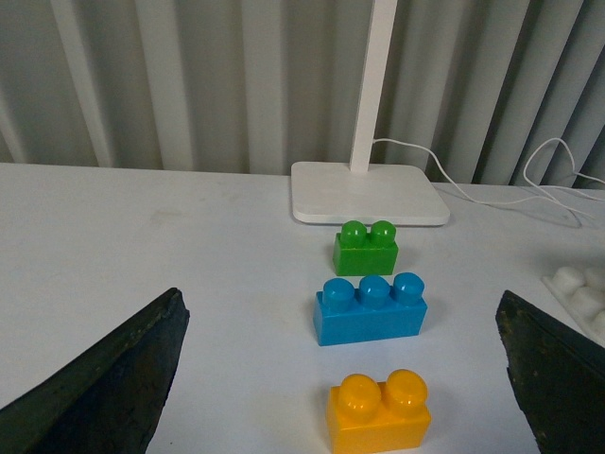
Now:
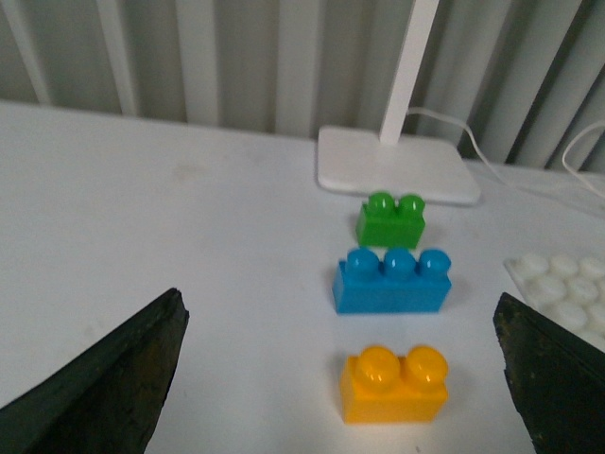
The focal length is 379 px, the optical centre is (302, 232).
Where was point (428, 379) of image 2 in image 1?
[410, 403]
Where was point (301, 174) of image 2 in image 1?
[276, 210]
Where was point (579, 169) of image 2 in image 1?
[540, 183]
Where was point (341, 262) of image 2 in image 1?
[318, 293]
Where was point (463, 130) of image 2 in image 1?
[429, 155]
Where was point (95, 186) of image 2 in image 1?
[72, 239]
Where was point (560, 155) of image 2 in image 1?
[521, 172]
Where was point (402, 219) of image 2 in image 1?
[375, 246]
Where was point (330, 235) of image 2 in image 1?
[308, 268]
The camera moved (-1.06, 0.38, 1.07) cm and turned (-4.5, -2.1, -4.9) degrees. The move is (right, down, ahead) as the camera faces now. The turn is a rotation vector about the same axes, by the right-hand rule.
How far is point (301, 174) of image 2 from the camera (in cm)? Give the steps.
Match in image 1: (276, 210)
Lens distortion: small
Without the rotation = (276, 210) rotated by (4.5, 2.1, 4.9) degrees = (293, 178)
Shift in x = 293 - 301 = -8 px, too small to triangulate
Depth by eye ~ 52.8 cm
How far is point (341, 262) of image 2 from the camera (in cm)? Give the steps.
Match in image 1: (318, 293)
Lens distortion: small
Without the rotation = (318, 293) rotated by (4.5, 2.1, 4.9) degrees = (328, 265)
Shift in x = 328 - 341 = -13 px
Pixels from centre = 328 - 302 = 26 px
Depth = (focal length * move right - pixels from centre * move ahead) / shift = (379 * (-1.06) - 26 * 1.07) / (-13) = (-401.74 - 27.82) / (-13) = -429.56 / (-13) = 33.0 cm
